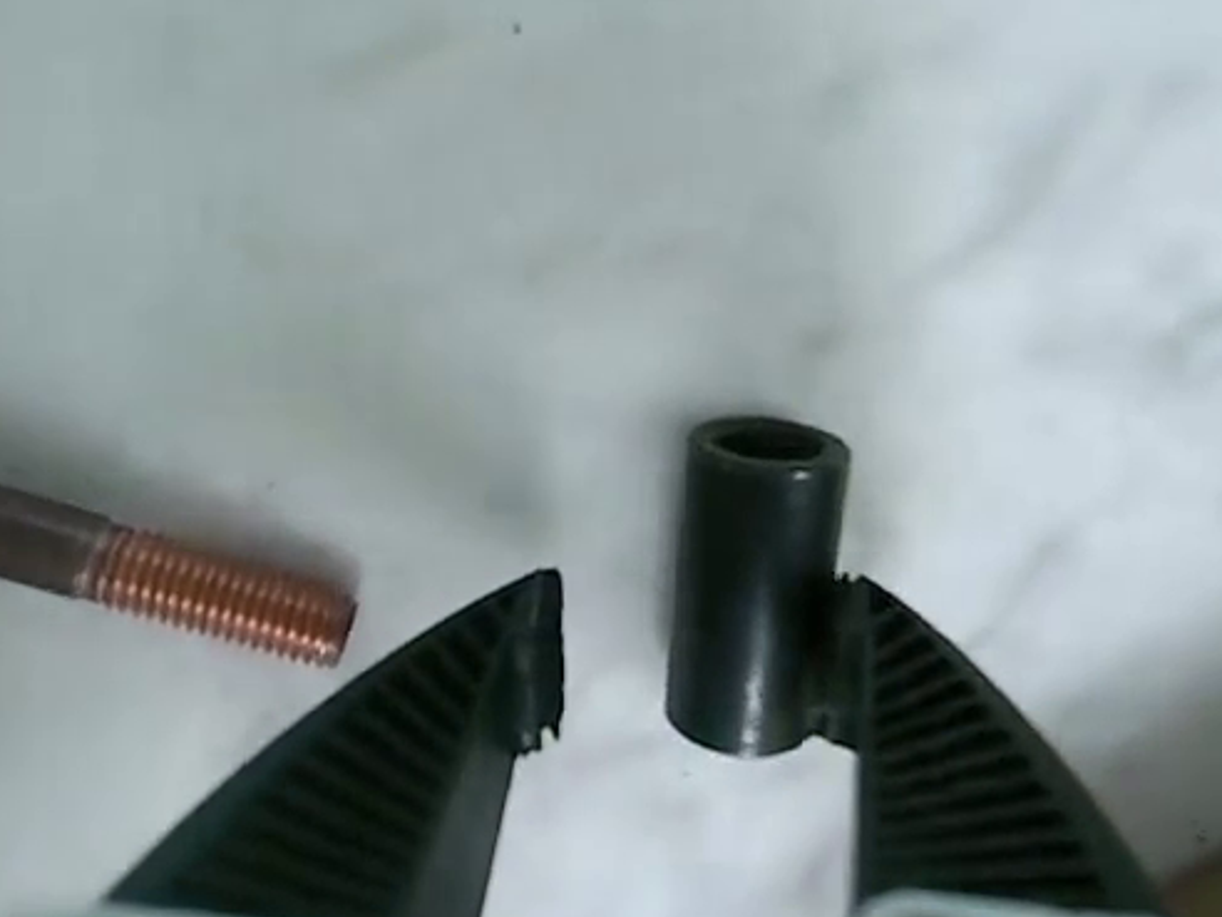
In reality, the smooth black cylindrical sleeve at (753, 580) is 1.7 centimetres wide.
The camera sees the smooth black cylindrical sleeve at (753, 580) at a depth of 11.4 centimetres.
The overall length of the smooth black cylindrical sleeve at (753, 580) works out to 3.7 centimetres.
